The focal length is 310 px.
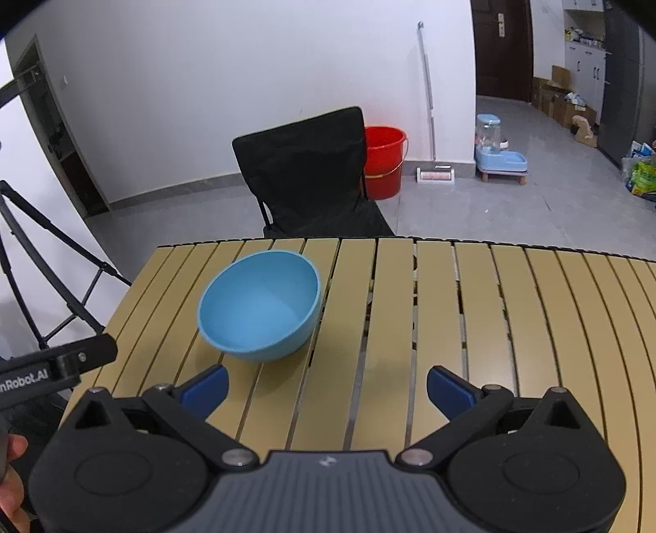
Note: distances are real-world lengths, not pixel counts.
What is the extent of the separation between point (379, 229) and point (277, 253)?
0.545m

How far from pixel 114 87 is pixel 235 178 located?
1.209 m

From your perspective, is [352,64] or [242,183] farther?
[242,183]

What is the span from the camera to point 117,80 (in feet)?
4.188

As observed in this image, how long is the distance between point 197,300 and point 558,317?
1.747 feet

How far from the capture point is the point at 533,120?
6.864ft

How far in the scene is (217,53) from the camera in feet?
3.804

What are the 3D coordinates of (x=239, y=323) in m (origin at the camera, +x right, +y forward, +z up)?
(-0.117, 0.385, -0.036)

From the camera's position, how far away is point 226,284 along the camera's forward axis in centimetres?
37.8

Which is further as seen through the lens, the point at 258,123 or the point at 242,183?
the point at 242,183

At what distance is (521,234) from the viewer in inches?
44.48

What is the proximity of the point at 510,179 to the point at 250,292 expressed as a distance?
1.658m

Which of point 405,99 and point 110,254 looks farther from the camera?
point 110,254

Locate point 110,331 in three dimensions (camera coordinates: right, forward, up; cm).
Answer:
(-40.5, 45.5, -6.5)

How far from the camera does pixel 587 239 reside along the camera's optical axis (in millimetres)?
1038

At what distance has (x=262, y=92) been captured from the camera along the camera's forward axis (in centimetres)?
134.2

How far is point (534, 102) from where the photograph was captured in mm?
2411

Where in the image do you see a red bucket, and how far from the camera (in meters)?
(383, 160), 1.243 meters
